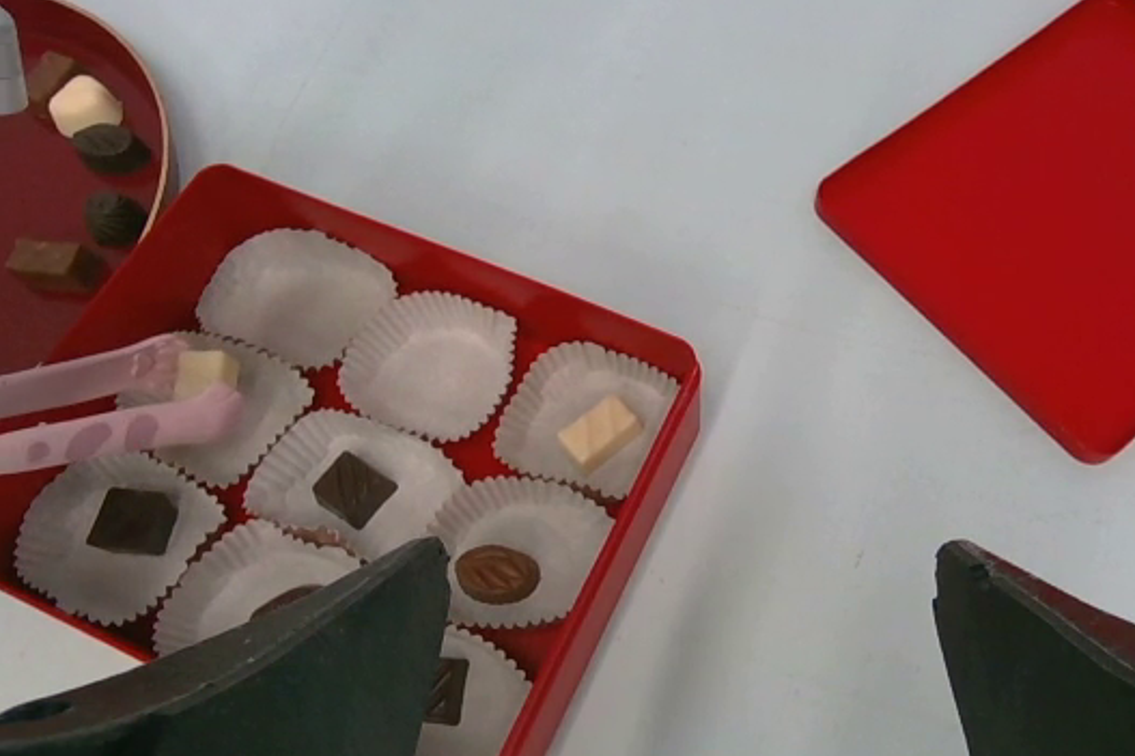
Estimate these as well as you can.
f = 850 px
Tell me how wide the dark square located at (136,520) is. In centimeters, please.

Around 3.2 cm

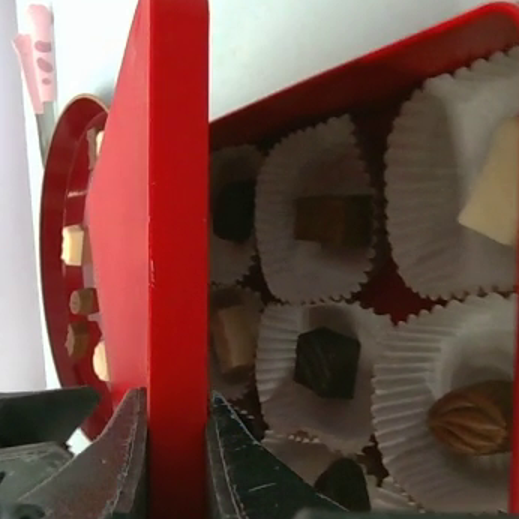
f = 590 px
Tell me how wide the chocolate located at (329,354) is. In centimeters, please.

Around 2.8 cm

